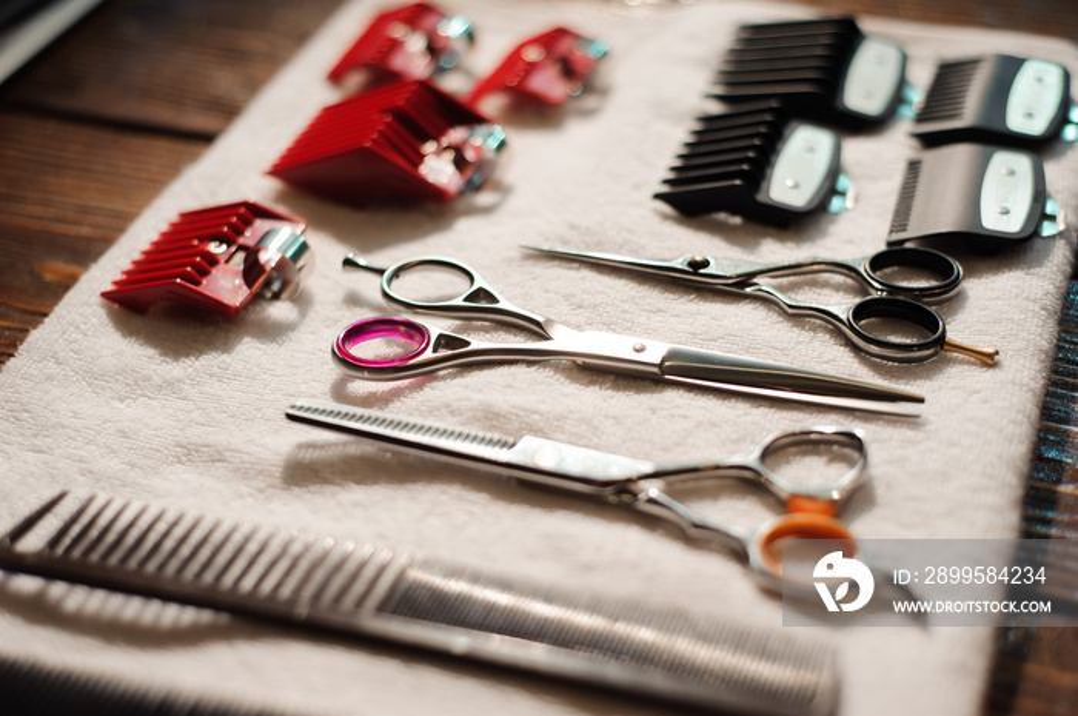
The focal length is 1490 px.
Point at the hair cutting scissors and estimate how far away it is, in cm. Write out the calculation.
Location: (578, 351)
Opposite edges: (351, 324), (920, 402)
Size in the image = √((920 - 351)² + (402 - 324)²) = 574 px
Physical size ≈ 15.9 cm
Depth = focal length · physical size / size in the image = 1490 · 15.9 / 574 = 41.3 cm
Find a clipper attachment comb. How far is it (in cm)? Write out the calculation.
Location: (395, 147)
Opposite edges: (277, 159), (502, 137)
Size in the image = √((502 - 277)² + (159 - 137)²) = 226 px
Physical size ≈ 7.4 cm
Depth = focal length · physical size / size in the image = 1490 · 7.4 / 226 = 48.8 cm
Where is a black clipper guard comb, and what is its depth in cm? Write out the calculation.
Location: (815, 71)
Opposite edges: (724, 60), (904, 82)
Size in the image = √((904 - 724)² + (82 - 60)²) = 181 px
Physical size ≈ 6.3 cm
Depth = focal length · physical size / size in the image = 1490 · 6.3 / 181 = 51.9 cm
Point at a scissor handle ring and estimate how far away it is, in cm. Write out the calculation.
Location: (824, 491)
Opposite edges: (761, 470), (864, 464)
Size in the image = √((864 - 761)² + (470 - 464)²) = 103 px
Physical size ≈ 2.6 cm
Depth = focal length · physical size / size in the image = 1490 · 2.6 / 103 = 37.6 cm
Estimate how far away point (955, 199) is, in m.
0.447
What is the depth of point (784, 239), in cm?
46.1
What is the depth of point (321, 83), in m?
0.560
